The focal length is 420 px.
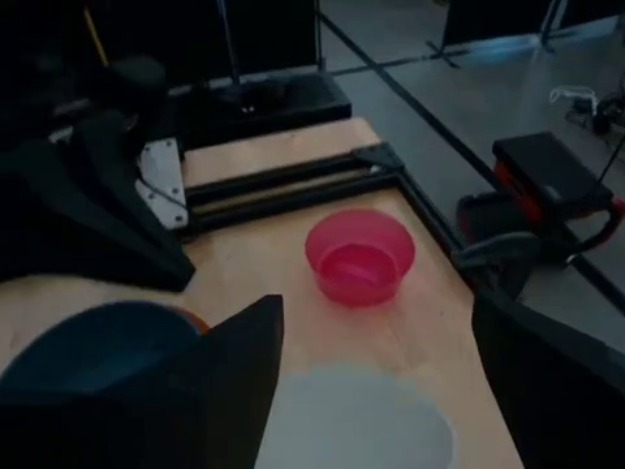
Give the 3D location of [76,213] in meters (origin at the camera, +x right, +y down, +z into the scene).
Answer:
(-0.087, -0.008, 0.160)

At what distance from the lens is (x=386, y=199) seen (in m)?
0.556

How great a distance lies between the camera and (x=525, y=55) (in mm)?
2684

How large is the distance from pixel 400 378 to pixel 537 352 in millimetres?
336

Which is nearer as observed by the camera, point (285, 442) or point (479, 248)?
point (285, 442)

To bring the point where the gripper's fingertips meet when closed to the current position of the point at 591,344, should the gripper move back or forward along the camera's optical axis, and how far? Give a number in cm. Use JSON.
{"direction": "back", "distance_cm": 3.7}

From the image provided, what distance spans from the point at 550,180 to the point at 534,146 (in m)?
0.184

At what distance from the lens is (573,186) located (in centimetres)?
125.9

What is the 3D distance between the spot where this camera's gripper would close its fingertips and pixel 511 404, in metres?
0.038

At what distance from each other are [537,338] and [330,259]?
1.345 feet

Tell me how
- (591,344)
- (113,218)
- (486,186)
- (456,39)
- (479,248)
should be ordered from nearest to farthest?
1. (591,344)
2. (113,218)
3. (479,248)
4. (486,186)
5. (456,39)

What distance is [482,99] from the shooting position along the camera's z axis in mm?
2297

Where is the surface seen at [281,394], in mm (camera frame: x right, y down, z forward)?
(-27, 144, 383)

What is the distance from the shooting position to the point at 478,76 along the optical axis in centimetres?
249.5

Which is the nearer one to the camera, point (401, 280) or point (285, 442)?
point (285, 442)

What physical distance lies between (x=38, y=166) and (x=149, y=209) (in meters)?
0.045

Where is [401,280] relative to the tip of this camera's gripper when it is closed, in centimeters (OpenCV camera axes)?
(7.9, 3.1, 34.0)

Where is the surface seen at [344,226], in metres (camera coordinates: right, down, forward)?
(0.038, -0.010, 0.492)

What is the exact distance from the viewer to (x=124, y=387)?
0.062 meters

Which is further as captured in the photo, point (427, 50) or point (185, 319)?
point (427, 50)

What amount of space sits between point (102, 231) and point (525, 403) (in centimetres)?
15.2

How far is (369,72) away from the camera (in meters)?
2.553

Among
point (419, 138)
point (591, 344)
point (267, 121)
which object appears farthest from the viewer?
point (419, 138)

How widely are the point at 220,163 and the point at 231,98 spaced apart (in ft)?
2.230

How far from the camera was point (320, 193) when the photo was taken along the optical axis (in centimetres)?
55.0

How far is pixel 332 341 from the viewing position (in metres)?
0.417

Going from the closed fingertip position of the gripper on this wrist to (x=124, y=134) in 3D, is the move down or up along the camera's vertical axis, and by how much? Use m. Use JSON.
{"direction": "up", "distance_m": 0.064}
